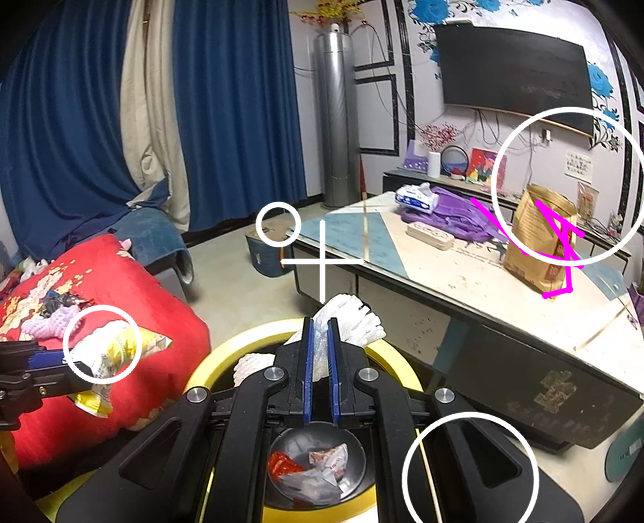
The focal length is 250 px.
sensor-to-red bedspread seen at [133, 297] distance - 0.292 metres.
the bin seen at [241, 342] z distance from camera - 0.315 metres.
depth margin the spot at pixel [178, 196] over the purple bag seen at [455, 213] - 0.852 metres.
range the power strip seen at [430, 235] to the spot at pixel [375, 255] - 0.193 metres.
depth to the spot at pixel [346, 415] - 0.062 metres.
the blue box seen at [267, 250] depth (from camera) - 1.312 metres.
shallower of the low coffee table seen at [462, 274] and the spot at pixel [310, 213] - The low coffee table seen at [462, 274].
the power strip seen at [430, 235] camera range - 0.695 metres.
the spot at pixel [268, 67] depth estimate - 1.622 metres.
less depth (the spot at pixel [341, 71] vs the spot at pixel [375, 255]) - The spot at pixel [375, 255].
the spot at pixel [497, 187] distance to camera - 1.373 metres.
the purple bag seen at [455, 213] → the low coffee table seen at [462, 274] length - 0.343 metres.
